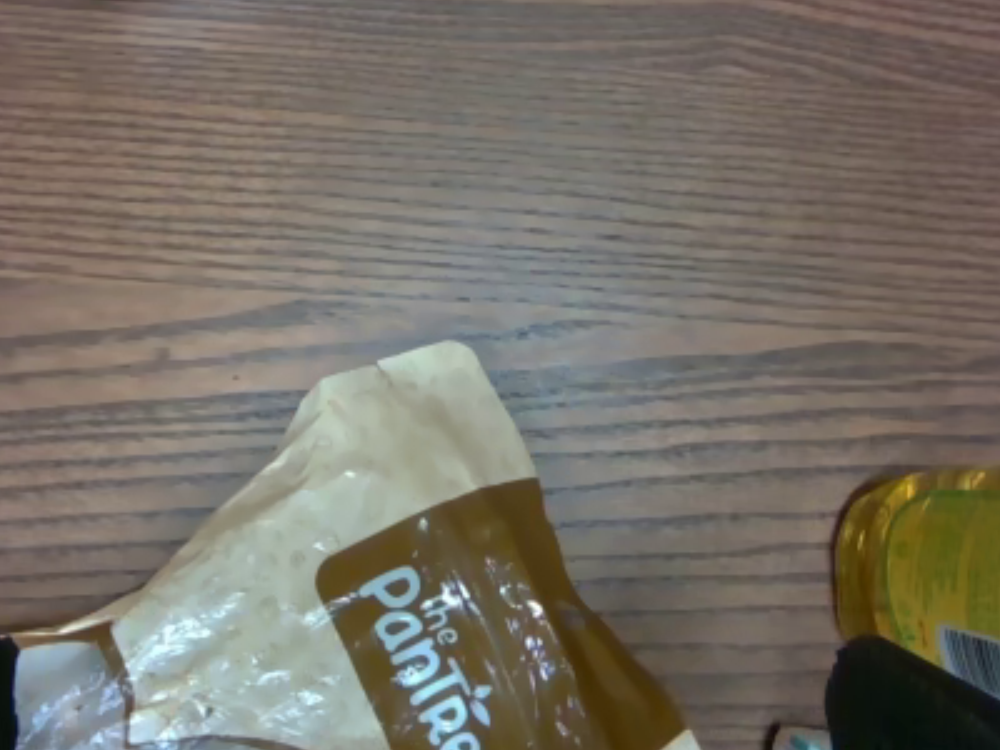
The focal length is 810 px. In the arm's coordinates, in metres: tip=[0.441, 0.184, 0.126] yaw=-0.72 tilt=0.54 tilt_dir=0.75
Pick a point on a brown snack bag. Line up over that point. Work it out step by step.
Brown snack bag: at (428, 606)
Where the gripper would land: (421, 574)
Offset right in the picture: about 0.002 m
Offset up in the picture: about -0.006 m
Picture right, in the arm's axes = (cos(yaw), sin(yaw)) = (cos(-0.72), sin(-0.72)) = (0.752, -0.659)
Picture up, in the arm's axes = (-sin(yaw), cos(yaw)) = (0.659, 0.752)
Move = offset right * picture right + offset up * picture up = 0.002 * (0.752, -0.659) + (-0.006) * (0.659, 0.752) = (-0.002, -0.006) m
Target = tip + move = (0.441, 0.184) + (-0.002, -0.006) = (0.439, 0.178) m
Distance to move = sqrt((-0.002)^2 + (-0.006)^2) = 0.006 m
Lined up before moving (within 0.02 m)? 0.006 < 0.02, so yes
